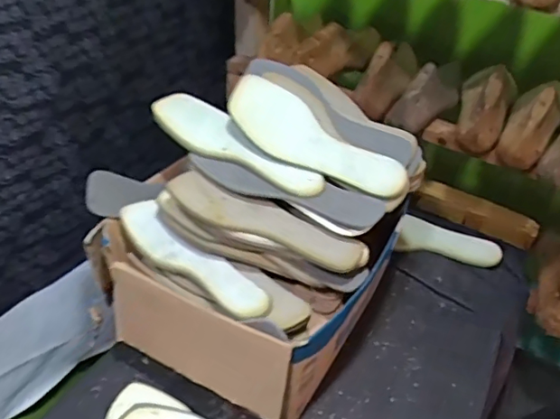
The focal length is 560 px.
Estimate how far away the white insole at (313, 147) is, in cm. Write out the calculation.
Endpoints: (233, 90), (396, 197)
True size ≈ 24.4 cm
Apparent size = √((396 − 233)² + (197 − 90)²) = 195 px
Distance = focal length × true size ÷ apparent size = 560 × 24.4 ÷ 195 = 70.1 cm
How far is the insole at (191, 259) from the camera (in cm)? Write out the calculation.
Endpoints: (123, 207), (256, 317)
True size ≈ 21.2 cm
Apparent size = √((256 − 123)² + (317 − 207)²) = 173 px
Distance = focal length × true size ÷ apparent size = 560 × 21.2 ÷ 173 = 68.6 cm
